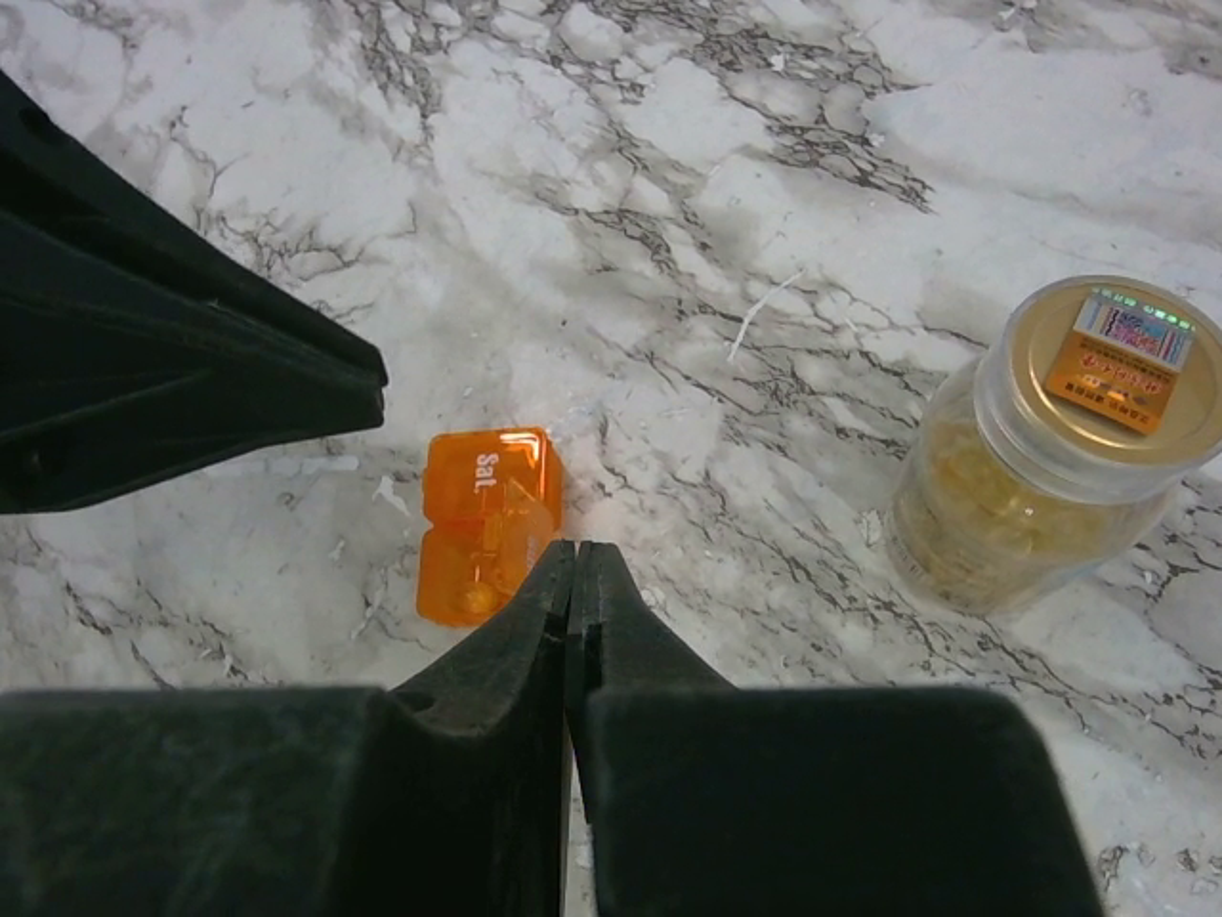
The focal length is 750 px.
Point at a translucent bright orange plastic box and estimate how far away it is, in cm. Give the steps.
Position in the image: (493, 482)
Opposite edges: (433, 523), (559, 530)
Size in pixels = √((559 - 433)² + (530 - 523)²) = 126 px
True size ≈ 3.8 cm
Distance = focal length · true size / size in pixels = 750 · 3.8 / 126 = 22.6 cm
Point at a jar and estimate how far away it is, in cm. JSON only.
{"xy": [1054, 449], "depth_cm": 12.4}
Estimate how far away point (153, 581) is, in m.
0.26
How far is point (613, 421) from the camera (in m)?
0.25
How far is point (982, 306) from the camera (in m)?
0.24
